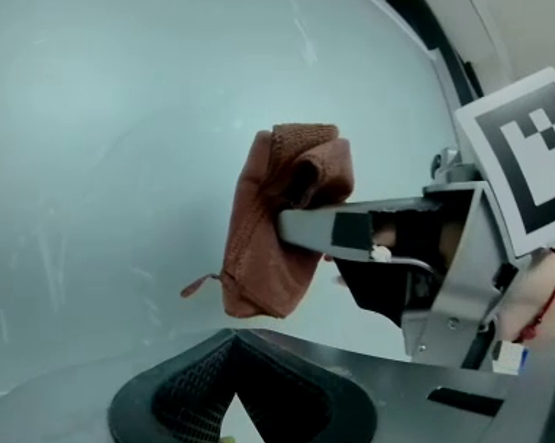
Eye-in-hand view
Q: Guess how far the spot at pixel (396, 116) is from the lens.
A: 46.2 cm
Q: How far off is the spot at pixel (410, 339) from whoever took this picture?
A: 11.9 cm
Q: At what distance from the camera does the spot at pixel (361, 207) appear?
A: 12.1 cm
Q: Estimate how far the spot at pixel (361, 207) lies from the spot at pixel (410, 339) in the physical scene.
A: 8.5 cm
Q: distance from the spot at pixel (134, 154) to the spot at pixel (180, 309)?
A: 16.1 cm
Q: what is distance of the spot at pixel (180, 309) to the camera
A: 19.2 cm
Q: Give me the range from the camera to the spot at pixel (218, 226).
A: 21.9 cm
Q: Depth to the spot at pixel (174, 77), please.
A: 20.2 cm
